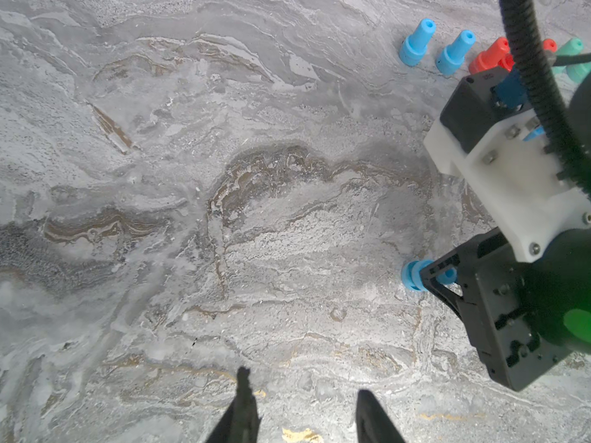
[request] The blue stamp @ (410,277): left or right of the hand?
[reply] Looks like right.
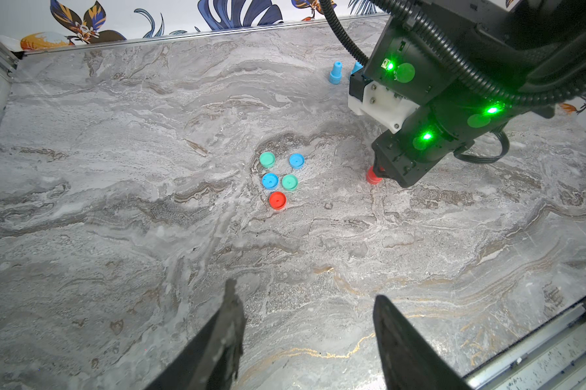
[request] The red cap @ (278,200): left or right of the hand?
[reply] Looks like left.
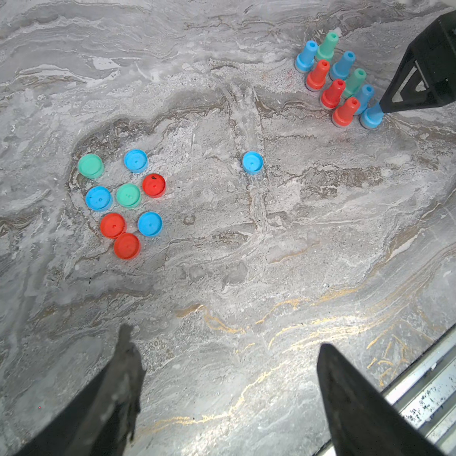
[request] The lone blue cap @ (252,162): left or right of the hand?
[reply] Looks like right.
